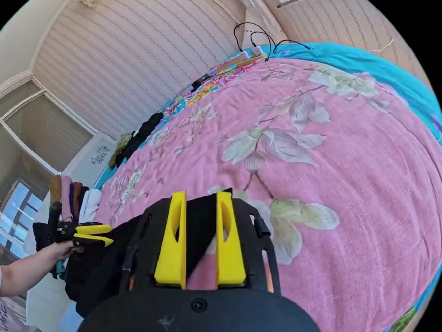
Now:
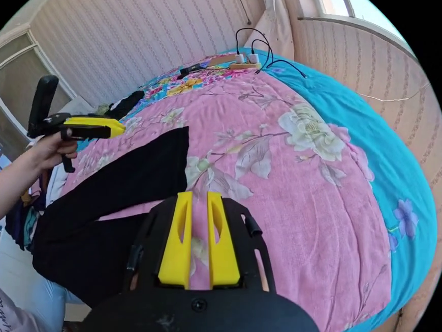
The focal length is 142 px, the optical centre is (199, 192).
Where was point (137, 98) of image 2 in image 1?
[157, 119]
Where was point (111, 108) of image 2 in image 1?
[133, 135]
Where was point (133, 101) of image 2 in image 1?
[154, 122]
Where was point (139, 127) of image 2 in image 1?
[168, 134]
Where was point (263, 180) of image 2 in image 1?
[328, 123]
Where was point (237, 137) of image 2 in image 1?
[277, 104]
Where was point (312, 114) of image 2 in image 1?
[334, 69]
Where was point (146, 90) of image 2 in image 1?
[164, 111]
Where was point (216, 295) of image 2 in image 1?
on the gripper
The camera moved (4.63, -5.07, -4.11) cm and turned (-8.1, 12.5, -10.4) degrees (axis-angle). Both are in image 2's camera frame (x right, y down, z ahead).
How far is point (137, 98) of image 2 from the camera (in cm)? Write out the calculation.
Same point in image 1: (157, 119)
Lens distortion: too large to triangulate
Estimated depth ≈ 69.2 cm
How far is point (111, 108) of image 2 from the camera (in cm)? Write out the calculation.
Same point in image 1: (133, 135)
Lens distortion: too large to triangulate
Estimated depth ≈ 87.6 cm
